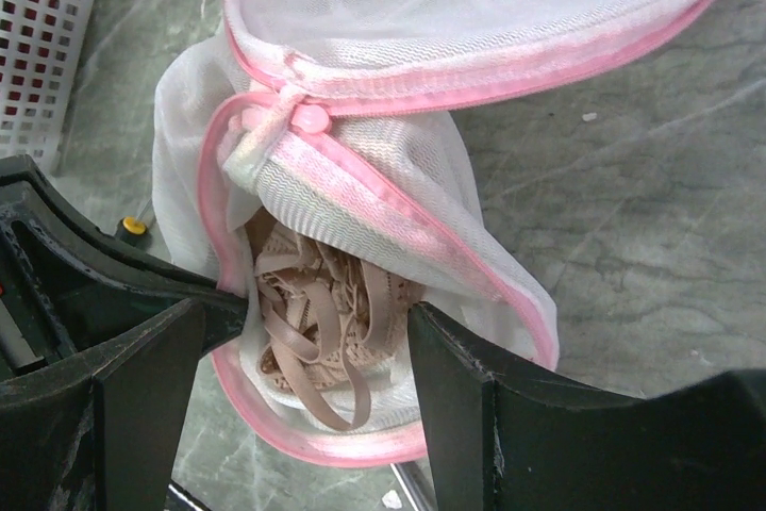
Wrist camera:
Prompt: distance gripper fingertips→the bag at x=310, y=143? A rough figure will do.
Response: About 5cm straight-line.

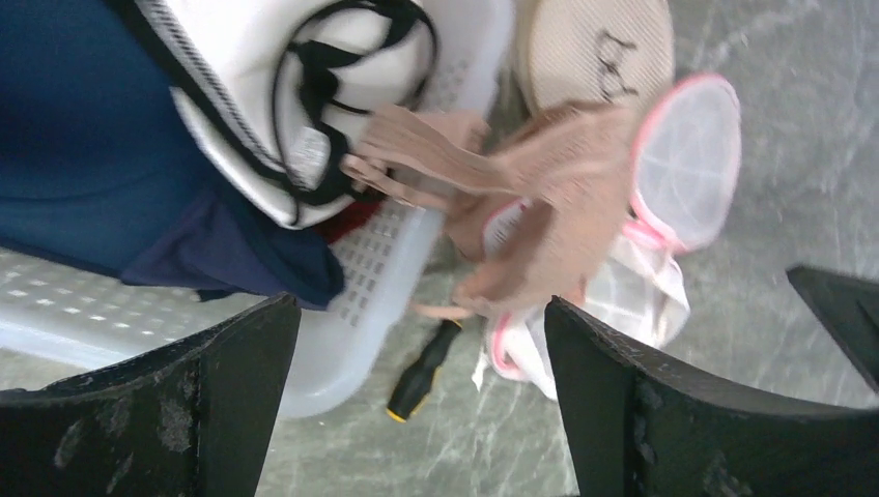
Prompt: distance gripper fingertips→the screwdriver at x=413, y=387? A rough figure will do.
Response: About 19cm straight-line.

